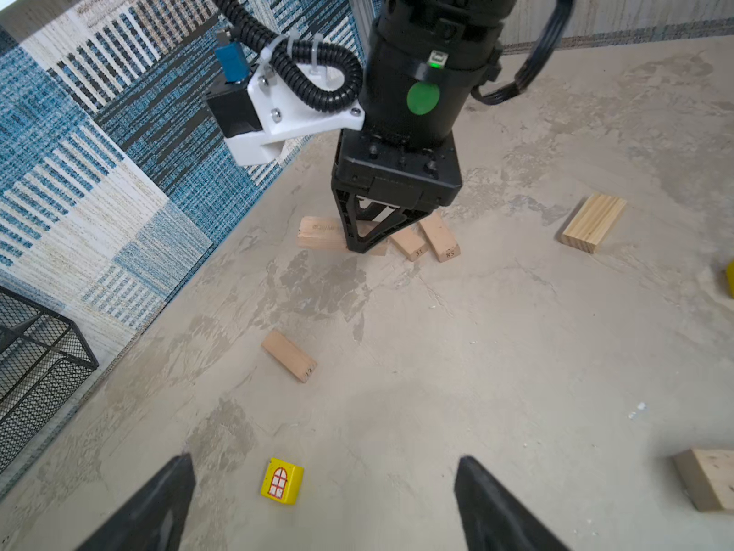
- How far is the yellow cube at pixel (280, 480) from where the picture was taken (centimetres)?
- It's about 28.1 centimetres away.
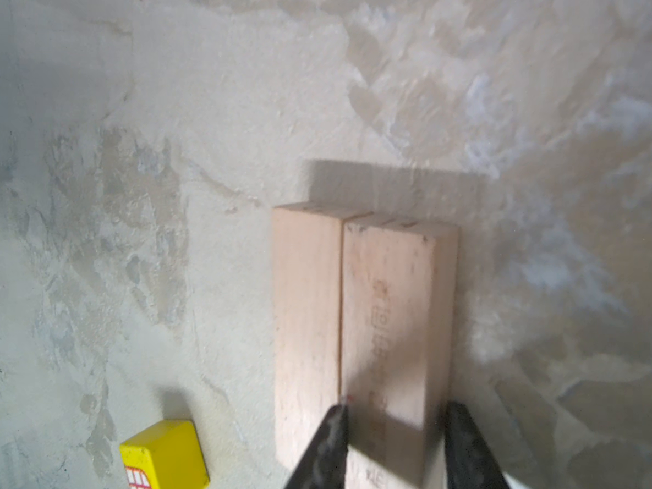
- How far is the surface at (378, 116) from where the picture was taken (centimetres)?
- It's about 9.6 centimetres away.
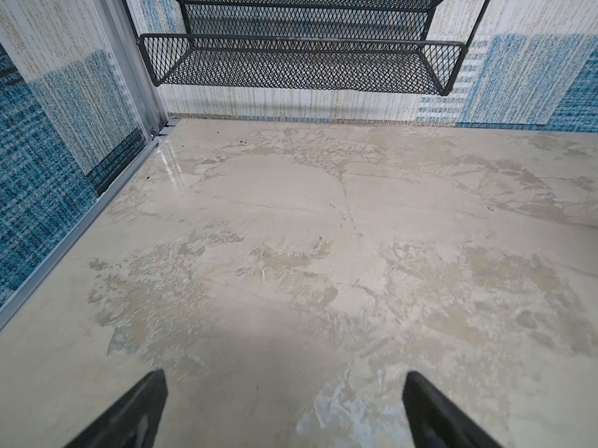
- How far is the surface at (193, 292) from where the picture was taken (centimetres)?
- It's about 20.0 centimetres away.
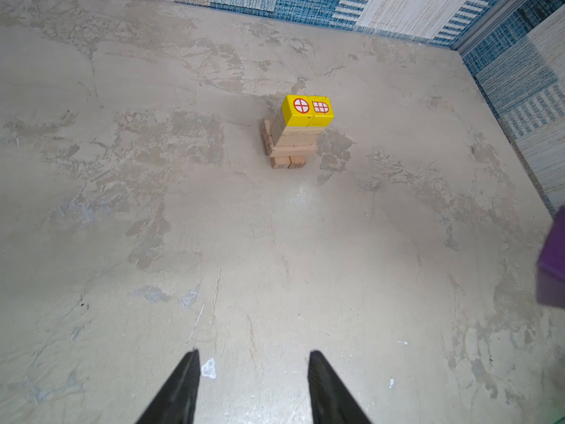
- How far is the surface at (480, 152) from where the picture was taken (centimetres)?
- It's about 56.3 centimetres away.
